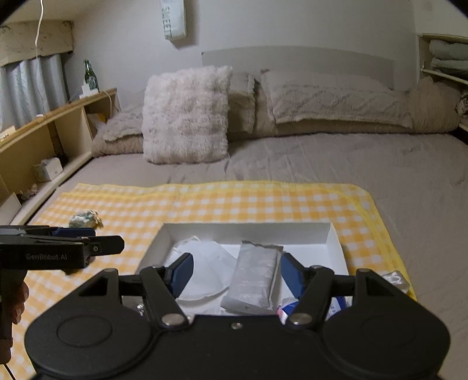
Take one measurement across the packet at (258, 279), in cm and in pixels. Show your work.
Actual span ≈ 7.8 cm
Edge pixels: (232, 276), (281, 283)
Span in pixels = √((281 - 232)² + (283 - 276)²) = 49 px
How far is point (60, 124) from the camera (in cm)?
81.6
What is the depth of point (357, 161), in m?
0.618
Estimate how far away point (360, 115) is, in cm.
76.2
